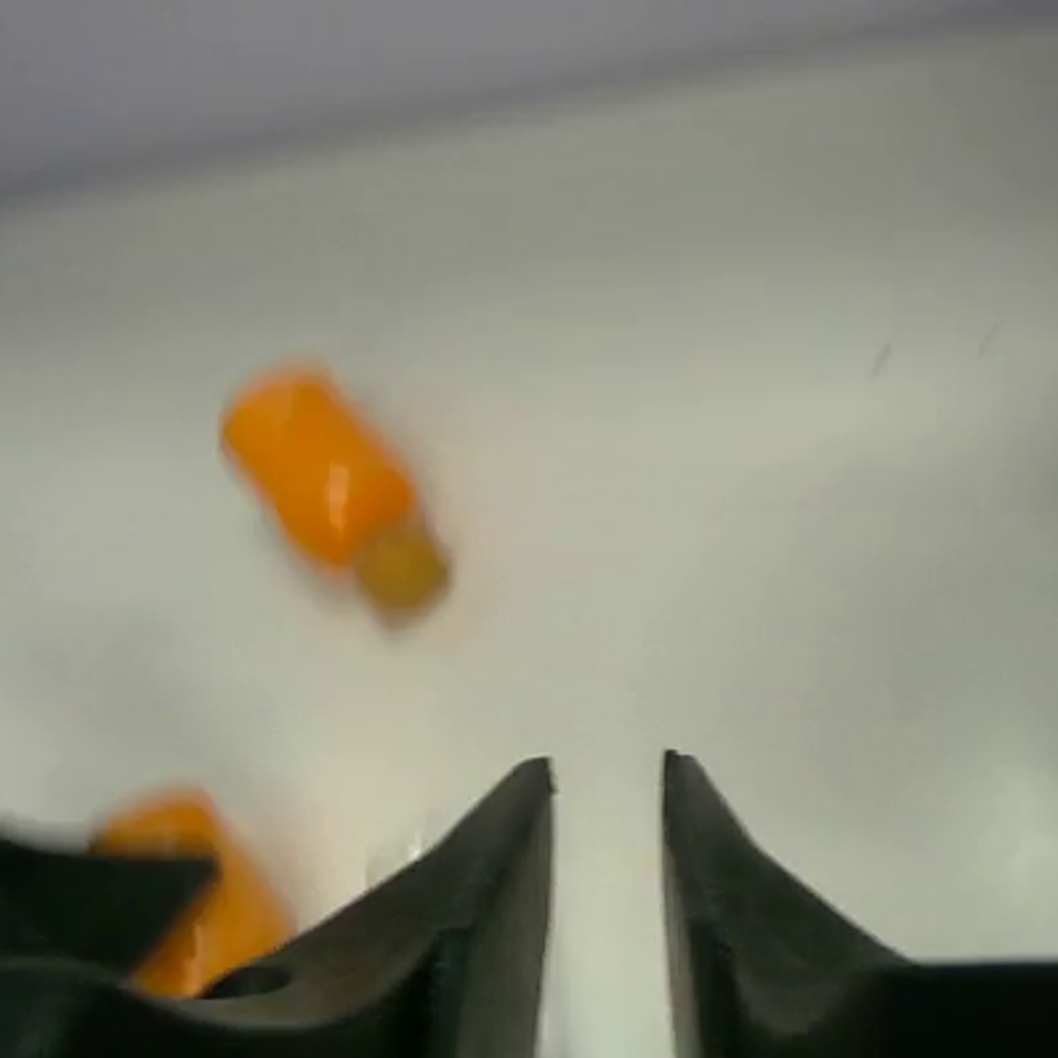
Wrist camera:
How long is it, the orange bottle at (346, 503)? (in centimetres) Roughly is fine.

13cm

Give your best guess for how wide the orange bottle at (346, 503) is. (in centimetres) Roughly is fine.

6cm

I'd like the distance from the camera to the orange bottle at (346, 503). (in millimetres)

454mm

